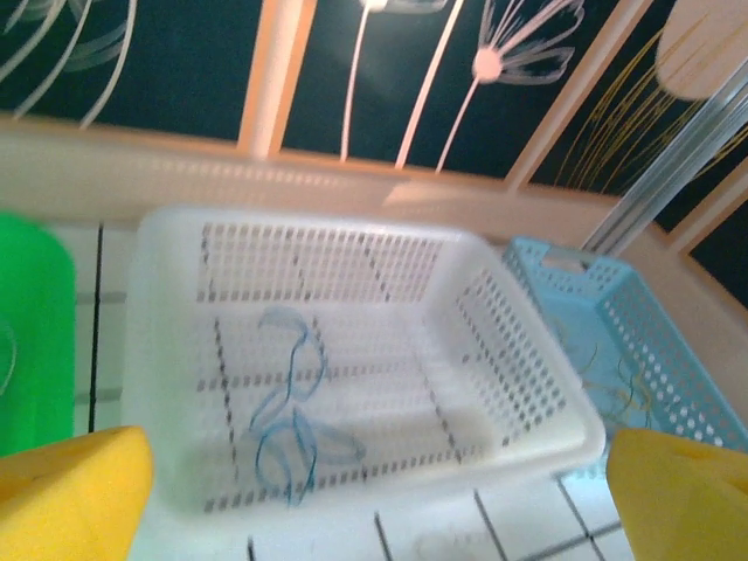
If the robot turns its camera a little to the left, does the green basket near (x=37, y=271) move toward the middle of the view?

yes

Suppose the robot wants the green basket near (x=37, y=271) dead centre in its view. Should it rotate the camera left or right?

left

